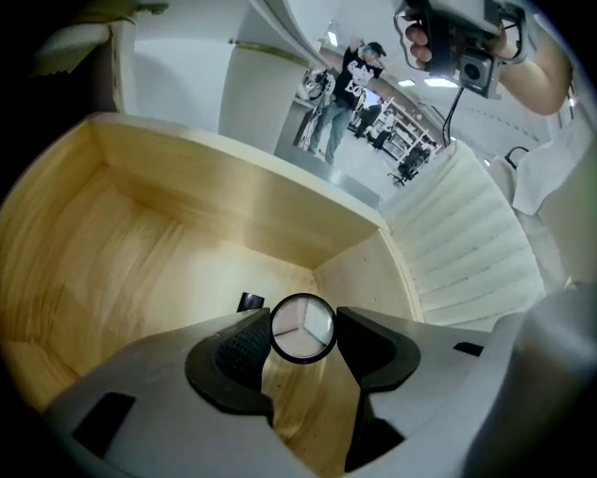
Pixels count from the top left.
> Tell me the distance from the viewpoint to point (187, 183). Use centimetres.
I'd estimate 8.6 cm.
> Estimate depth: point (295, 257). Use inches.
5.8 in from the camera.
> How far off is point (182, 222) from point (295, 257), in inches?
My estimate is 4.9 in.
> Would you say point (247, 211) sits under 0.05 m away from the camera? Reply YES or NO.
NO
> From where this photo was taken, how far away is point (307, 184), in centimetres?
7.9 cm or so.
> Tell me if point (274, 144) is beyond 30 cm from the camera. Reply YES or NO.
YES
